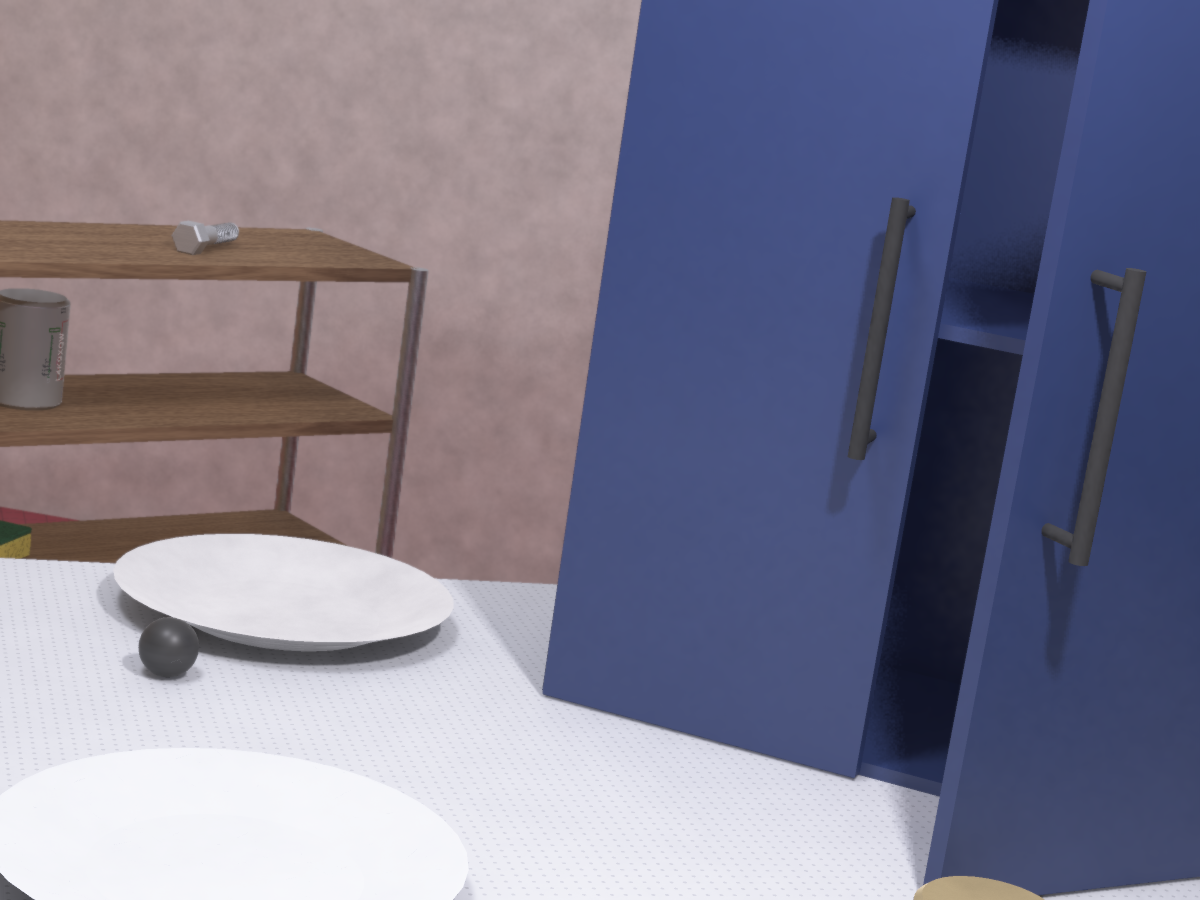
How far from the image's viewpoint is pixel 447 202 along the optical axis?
405.6 cm

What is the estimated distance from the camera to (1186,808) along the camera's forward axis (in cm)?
141.6

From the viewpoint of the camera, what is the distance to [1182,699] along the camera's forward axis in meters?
1.39

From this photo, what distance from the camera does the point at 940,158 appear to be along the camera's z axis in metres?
1.43

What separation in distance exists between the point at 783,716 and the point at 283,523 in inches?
46.85

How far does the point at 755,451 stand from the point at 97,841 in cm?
50.1

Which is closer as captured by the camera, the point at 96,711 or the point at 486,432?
the point at 96,711

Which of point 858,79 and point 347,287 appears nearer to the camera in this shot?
point 858,79

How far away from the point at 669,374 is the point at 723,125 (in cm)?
16.8

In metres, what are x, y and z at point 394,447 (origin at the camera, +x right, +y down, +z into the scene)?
(-0.221, -0.003, 2.473)

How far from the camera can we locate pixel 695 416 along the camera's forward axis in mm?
1520

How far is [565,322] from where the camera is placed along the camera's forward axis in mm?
4077

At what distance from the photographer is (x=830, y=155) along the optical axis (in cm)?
145.7

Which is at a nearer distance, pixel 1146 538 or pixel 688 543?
pixel 1146 538

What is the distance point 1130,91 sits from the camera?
1240 mm

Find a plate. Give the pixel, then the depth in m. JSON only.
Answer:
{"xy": [283, 590], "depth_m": 1.733}

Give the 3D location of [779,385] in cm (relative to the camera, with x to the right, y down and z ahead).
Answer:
(11.7, -4.2, 149.5)

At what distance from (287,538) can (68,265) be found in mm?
531
